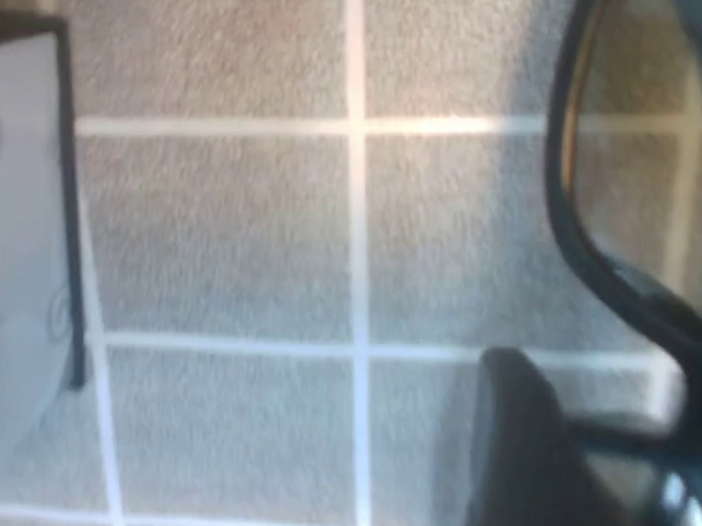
Quick check: how far is the point at 142,304 from the point at 425,134 in centimeters?
6
Quick check: how far is the point at 645,72 from the point at 98,280 in centimeters?
9
Quick check: how far is the point at 516,82 from the point at 620,289 in centimeters?
4
What's the depth to the point at 645,72 in centimeters?
13
Nearer to camera: the point at 98,280, or the point at 516,82?
point at 516,82
